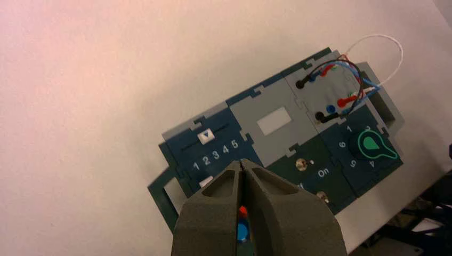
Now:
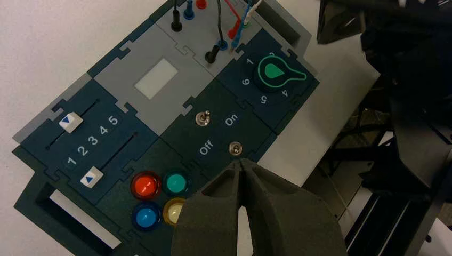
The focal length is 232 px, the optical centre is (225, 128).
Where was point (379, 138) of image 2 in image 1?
[415, 223]
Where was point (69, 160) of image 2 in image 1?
[194, 164]
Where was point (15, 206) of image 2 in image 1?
[148, 187]
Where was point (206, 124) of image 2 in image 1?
[302, 169]
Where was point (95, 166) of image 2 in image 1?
[211, 175]
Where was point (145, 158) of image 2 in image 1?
hidden
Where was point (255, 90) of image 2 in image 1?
[348, 153]
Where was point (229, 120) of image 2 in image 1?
[322, 172]
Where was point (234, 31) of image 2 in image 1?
[346, 102]
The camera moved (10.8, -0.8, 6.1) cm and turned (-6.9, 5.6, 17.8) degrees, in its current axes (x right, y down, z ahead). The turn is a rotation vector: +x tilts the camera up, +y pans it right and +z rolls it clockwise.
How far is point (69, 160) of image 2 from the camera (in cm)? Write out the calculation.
In image 1: (194, 164)
Lens distortion: small
With the camera's turn undone = (194, 164) rotated by (6.9, -5.6, -17.8) degrees = (180, 148)
Disparity in x = 180 − 69 = 111 px
Pixels from centre = 180 − 225 = -45 px
Depth = (focal length × move right − pixels from centre × move ahead) / disparity = (232 × 10.8 − (-45) × 6.1) / 111 = (2505.6 − (-274.5)) / 111 = 2780.1 / 111 = 25.0 cm
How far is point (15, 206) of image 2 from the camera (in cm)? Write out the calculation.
In image 1: (148, 187)
Lens distortion: small
With the camera's turn undone = (148, 187) rotated by (6.9, -5.6, -17.8) degrees = (143, 184)
Disparity in x = 143 − 15 = 128 px
Pixels from centre = 143 − 225 = -82 px
Depth = (focal length × move right − pixels from centre × move ahead) / disparity = (232 × 10.8 − (-82) × 6.1) / 128 = (2505.6 − (-500.2)) / 128 = 3005.8 / 128 = 23.5 cm
